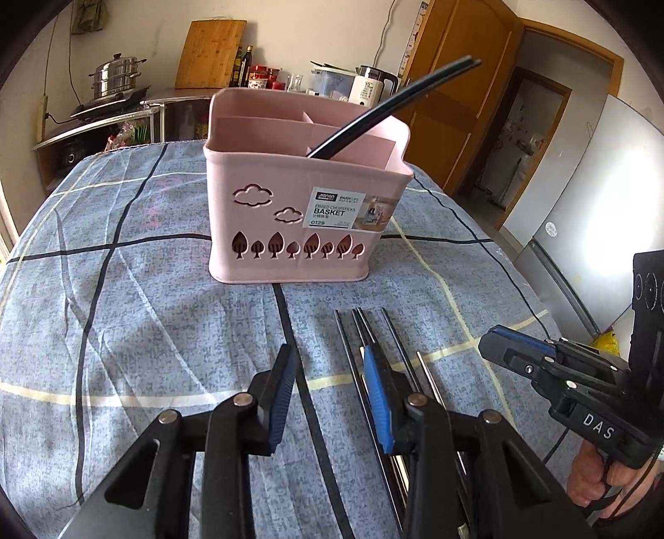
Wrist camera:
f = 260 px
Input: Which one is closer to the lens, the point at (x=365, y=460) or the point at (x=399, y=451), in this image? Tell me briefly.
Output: Pretty sure it's the point at (x=399, y=451).
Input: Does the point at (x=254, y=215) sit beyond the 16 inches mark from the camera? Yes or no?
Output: No
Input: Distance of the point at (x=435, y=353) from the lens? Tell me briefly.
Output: Somewhere near 7.8 inches.
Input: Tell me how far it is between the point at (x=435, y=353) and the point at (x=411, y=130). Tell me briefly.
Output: They're about 56.9 inches apart.
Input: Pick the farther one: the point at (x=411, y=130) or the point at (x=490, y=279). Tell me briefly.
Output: Farther: the point at (x=411, y=130)
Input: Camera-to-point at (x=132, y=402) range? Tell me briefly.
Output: It's about 4.4 inches away.
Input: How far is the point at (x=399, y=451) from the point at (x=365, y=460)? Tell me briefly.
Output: I get 3.5 inches.
